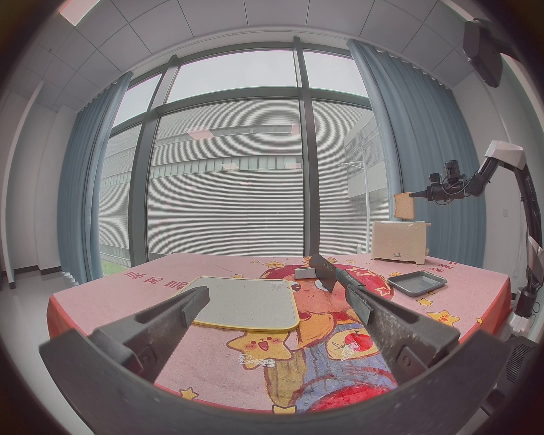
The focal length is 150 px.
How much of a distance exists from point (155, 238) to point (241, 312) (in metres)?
1.352

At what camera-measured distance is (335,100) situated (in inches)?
41.97

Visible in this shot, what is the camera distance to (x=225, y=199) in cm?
110.4

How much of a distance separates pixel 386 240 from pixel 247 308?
0.570 meters

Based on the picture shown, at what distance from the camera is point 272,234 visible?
1.095m

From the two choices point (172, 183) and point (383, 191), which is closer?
point (383, 191)

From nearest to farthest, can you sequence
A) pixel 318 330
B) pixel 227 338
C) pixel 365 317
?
pixel 365 317 < pixel 227 338 < pixel 318 330

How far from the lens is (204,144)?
1.110 metres

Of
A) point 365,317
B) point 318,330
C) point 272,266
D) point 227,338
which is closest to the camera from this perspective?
point 365,317

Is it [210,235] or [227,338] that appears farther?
[210,235]

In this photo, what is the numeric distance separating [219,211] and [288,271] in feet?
2.690

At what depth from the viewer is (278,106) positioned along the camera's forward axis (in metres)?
1.097

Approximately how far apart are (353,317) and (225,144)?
1298mm

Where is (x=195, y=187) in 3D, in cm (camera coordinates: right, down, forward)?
(-63.1, -23.7, 111.0)

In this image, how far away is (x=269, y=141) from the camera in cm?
110.1

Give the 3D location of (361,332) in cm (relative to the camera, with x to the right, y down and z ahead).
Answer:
(13.4, 17.6, 16.7)

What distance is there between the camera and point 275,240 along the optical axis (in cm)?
109.4

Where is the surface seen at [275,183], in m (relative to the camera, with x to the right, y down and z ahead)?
(0.020, -0.251, 1.098)

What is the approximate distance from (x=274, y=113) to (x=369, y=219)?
3.831 ft

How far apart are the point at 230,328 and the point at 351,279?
9.01 inches

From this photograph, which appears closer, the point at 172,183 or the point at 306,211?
the point at 306,211

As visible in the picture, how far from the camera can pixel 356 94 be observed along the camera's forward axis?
102.5cm

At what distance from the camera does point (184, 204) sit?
3.648 feet
